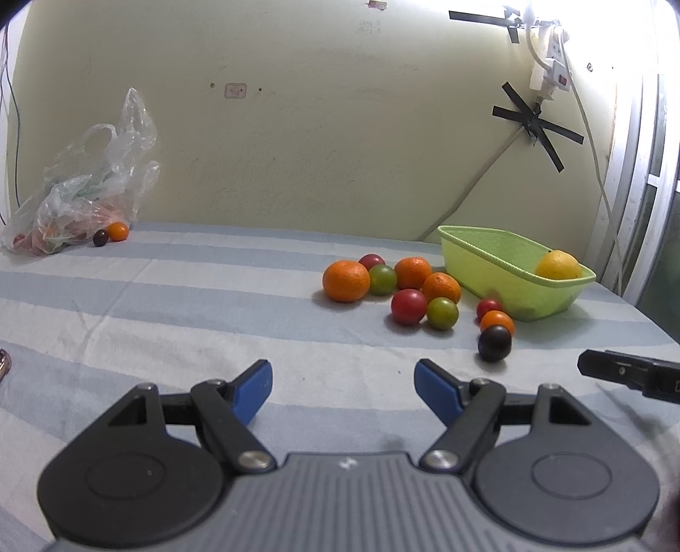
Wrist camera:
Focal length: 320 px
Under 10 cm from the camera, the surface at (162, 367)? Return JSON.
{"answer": false}

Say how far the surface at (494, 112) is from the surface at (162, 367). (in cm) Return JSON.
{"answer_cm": 57.9}

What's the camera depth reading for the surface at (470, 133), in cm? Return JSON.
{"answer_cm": 45.7}

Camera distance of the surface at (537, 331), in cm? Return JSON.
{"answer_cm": 27.7}

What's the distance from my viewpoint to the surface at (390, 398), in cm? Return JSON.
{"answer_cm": 18.7}

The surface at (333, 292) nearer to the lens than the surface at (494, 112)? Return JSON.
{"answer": true}

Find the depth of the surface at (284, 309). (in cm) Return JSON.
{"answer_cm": 26.4}

